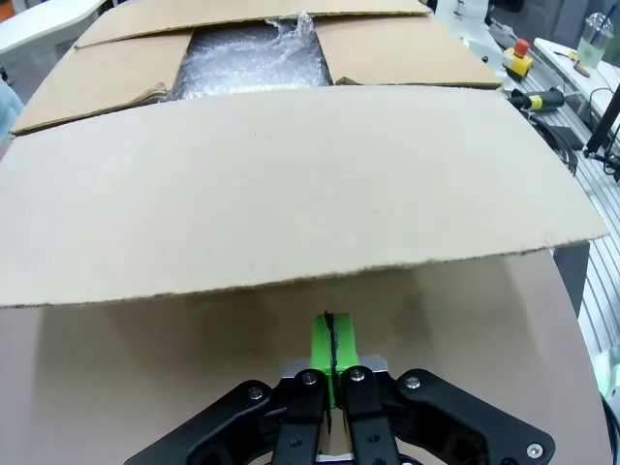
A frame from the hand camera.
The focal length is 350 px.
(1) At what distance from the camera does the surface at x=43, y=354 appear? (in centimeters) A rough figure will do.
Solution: ~19 centimeters
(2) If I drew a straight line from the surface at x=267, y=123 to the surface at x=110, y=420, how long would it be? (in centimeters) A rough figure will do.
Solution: ~20 centimeters
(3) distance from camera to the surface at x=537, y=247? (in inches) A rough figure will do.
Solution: ~5 inches
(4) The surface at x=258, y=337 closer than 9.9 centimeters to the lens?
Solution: no
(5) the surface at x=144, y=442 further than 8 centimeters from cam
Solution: yes
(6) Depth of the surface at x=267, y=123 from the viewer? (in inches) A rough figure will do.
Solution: ~6 inches
